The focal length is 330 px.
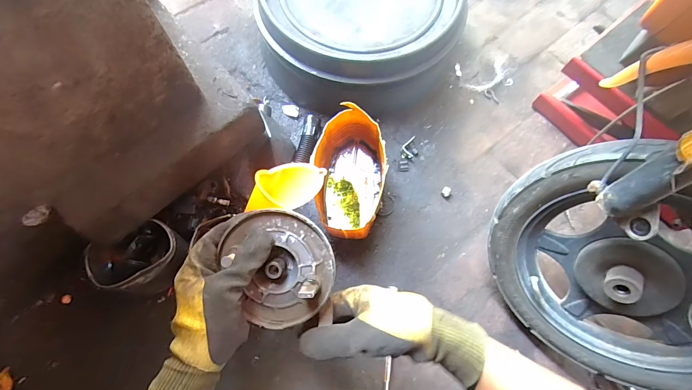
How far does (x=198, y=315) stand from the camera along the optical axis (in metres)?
0.31

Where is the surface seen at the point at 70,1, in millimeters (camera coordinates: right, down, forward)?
(-258, -181, 310)

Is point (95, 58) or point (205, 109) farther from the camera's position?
point (205, 109)

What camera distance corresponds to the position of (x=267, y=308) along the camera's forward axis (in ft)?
1.20

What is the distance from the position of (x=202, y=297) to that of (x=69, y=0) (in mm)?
304

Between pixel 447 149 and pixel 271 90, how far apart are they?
401 millimetres

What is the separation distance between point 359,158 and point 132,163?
1.288 feet

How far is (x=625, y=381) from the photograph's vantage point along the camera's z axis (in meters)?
0.48

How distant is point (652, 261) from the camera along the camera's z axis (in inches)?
16.28

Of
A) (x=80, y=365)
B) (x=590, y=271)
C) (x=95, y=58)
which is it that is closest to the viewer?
(x=95, y=58)

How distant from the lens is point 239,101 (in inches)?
20.68

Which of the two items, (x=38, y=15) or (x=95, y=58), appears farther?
(x=95, y=58)

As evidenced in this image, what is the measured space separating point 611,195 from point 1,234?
2.486 ft

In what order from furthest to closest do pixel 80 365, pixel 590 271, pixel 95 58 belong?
pixel 80 365 → pixel 590 271 → pixel 95 58

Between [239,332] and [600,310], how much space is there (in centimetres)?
50.2

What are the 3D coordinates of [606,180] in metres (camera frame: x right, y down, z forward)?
(0.312, -0.017, 0.398)

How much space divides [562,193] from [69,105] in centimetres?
61.6

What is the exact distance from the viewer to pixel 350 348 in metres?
0.34

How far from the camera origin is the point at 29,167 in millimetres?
398

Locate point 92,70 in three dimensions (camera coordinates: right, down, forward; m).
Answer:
(-0.283, -0.139, 0.371)

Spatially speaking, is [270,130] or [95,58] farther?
[270,130]

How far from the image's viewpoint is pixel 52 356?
1.836 ft

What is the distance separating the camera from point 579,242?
0.48m
